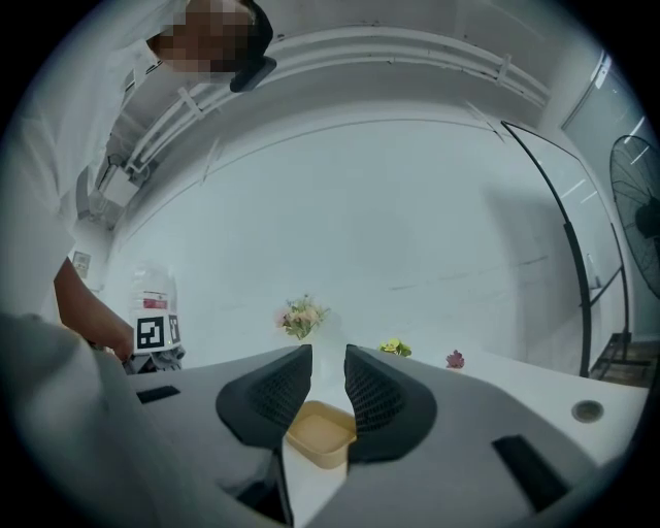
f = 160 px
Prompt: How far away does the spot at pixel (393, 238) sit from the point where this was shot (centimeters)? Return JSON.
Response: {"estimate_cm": 62.1}

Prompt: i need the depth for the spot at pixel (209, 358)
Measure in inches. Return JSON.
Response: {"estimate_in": 24.9}

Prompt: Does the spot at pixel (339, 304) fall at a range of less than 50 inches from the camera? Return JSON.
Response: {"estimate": true}

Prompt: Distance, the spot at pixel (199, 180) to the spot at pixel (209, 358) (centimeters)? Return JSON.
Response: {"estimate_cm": 141.4}

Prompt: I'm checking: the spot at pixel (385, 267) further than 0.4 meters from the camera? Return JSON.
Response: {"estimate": true}

